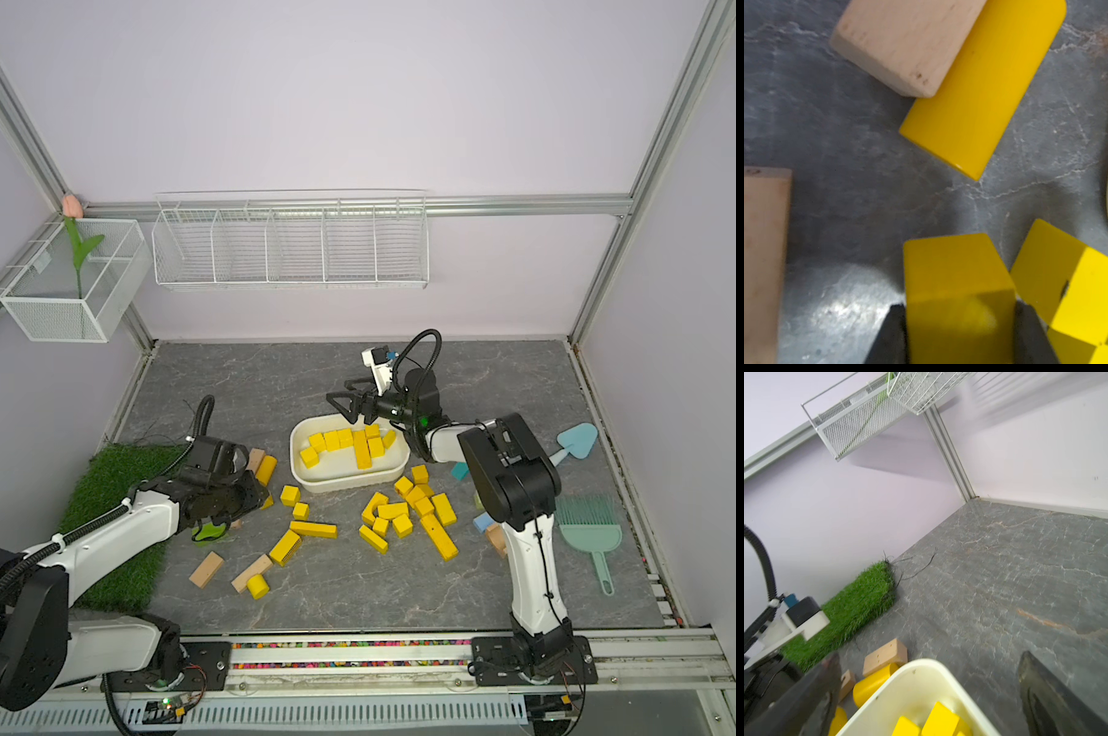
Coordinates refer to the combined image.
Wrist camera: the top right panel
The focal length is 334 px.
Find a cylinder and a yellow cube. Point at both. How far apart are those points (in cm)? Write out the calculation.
Cylinder: at (987, 72), depth ≈ 9.9 cm
Yellow cube: at (953, 273), depth ≈ 9.0 cm
Gap in the image plane ≈ 5.3 cm
Depth gap = 9.9 - 9.0 = 0.9 cm
Distance = √(gap in the image plane² + depth gap²) = √(5.3² + 0.9²) = 5.4 cm
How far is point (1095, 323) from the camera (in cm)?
12.4
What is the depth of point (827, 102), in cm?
10.7
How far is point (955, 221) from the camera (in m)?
0.13
